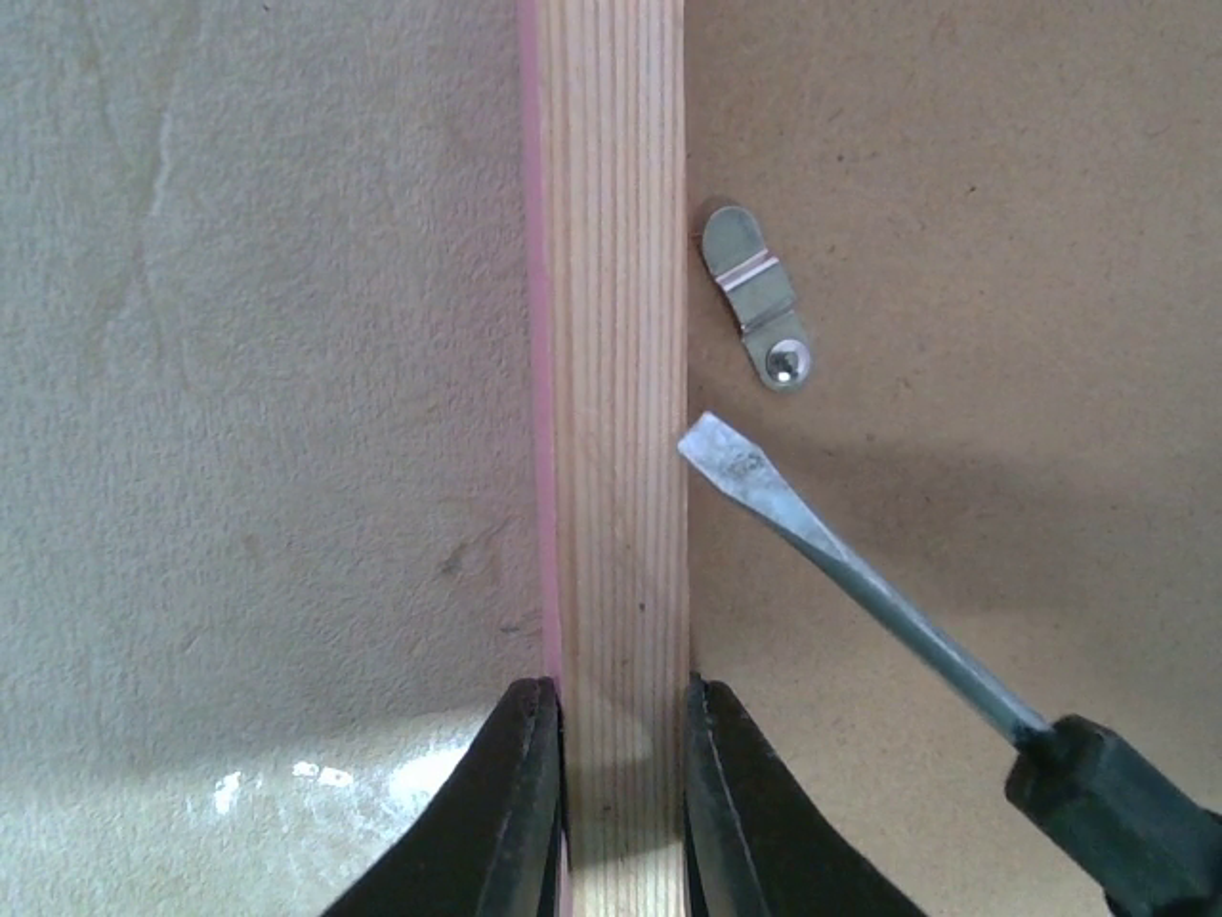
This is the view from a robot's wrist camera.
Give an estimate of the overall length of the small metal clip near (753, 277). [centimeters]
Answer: 2.4 centimeters
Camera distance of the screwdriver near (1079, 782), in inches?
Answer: 2.7 inches
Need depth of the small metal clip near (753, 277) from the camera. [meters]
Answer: 0.090 meters
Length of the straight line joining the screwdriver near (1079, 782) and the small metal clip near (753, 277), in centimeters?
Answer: 6.2 centimeters
